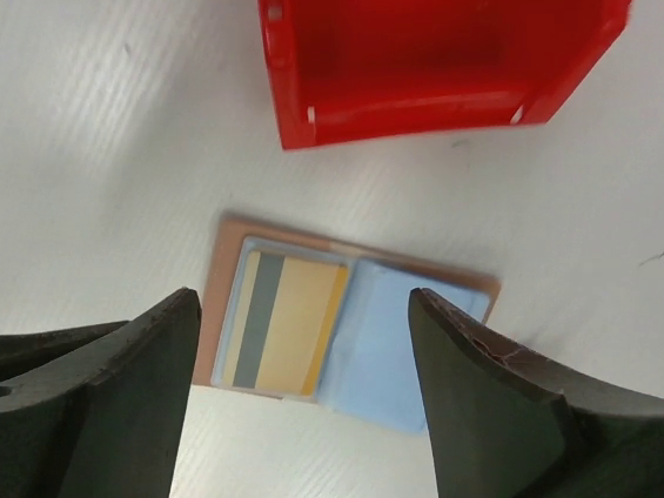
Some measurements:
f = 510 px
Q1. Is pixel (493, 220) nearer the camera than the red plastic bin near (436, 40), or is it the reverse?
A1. red plastic bin near (436, 40)

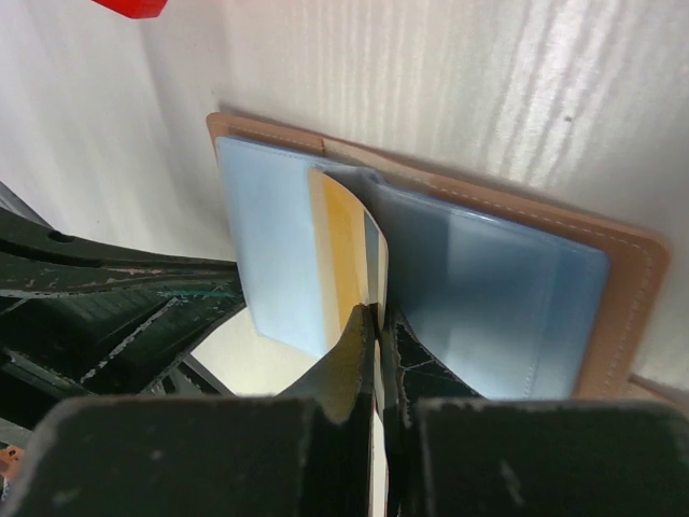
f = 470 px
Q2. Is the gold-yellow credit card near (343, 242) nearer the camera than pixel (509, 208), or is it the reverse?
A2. pixel (509, 208)

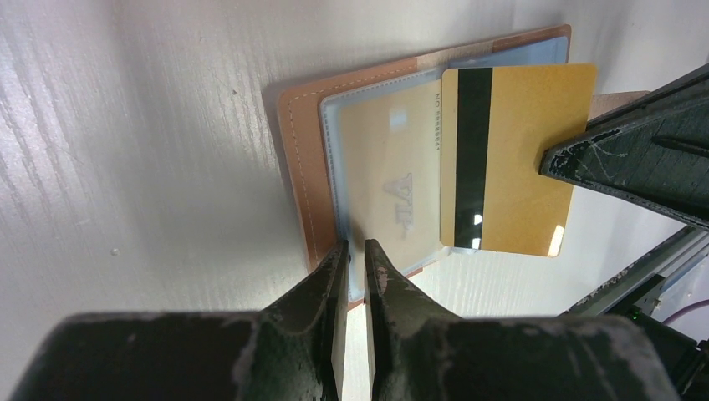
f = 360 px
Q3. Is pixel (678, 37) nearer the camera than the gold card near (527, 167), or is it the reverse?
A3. gold card near (527, 167)

